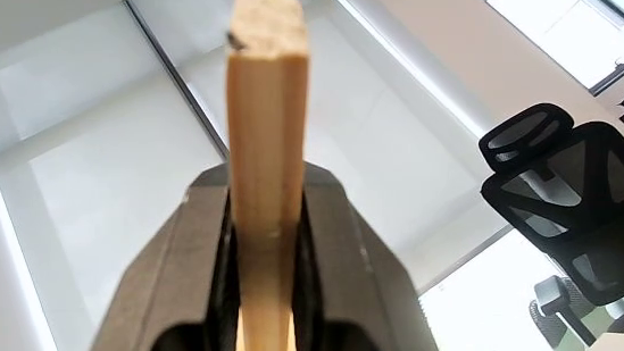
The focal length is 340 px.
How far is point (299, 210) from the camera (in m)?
0.068
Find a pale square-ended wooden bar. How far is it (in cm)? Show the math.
Location: (267, 194)
Edge pixels: (230, 195), (301, 195)
Apparent span = 301 - 230 = 71 px
Actual span ≈ 1.4 cm
Distance from the camera = focal length · actual span / apparent span = 340 · 1.4 / 71 = 6.7 cm
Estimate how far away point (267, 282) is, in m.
0.076
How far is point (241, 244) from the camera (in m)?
0.070
